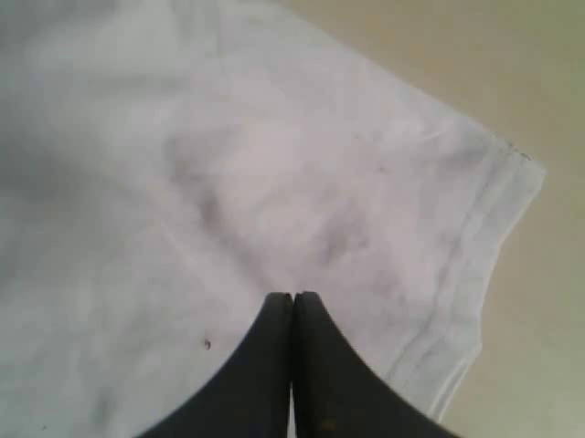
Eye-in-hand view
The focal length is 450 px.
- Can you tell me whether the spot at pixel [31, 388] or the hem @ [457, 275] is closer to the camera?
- Closer: the spot at pixel [31, 388]
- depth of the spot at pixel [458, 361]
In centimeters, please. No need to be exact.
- The camera is 18cm from the spot at pixel [458, 361].
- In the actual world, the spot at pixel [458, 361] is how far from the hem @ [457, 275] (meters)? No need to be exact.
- It comes to 0.03m.
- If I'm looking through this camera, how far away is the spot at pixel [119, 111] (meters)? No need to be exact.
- Approximately 0.18m.
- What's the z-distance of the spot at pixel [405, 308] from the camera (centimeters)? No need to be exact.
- Looks like 18cm.
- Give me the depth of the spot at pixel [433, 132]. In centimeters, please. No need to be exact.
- Approximately 20cm.
